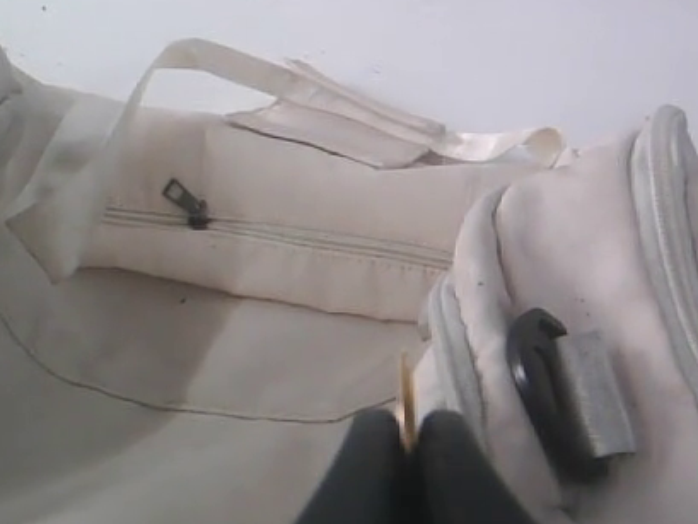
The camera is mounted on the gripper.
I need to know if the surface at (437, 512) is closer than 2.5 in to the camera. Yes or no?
No

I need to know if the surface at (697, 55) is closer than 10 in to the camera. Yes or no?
No

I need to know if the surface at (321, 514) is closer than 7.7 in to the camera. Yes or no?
Yes

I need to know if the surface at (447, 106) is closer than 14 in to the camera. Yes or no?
No

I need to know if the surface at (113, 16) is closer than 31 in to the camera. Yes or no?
Yes

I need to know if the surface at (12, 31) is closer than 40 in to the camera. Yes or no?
Yes

